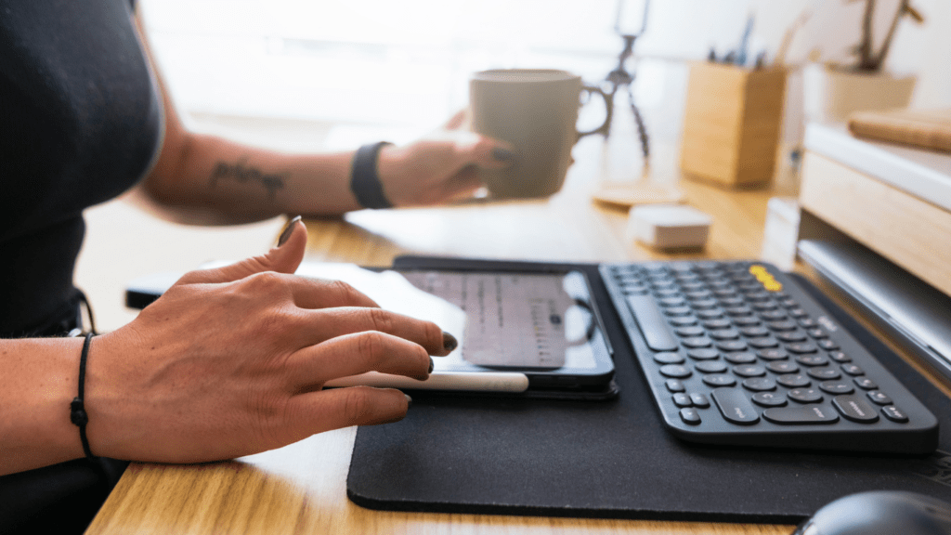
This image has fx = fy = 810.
Find the depth of the ceramic mug located at (529, 125).
546 mm.
Need to know the nearer one: the wooden pen holder located at (732, 123) or the black wristband located at (78, 399).
The black wristband.
Please report the distance between the lens and the white box located at (669, 226).
634 mm.
With the spot at (242, 416) as zero, what's the depth of the spot at (27, 312)?
219 mm.
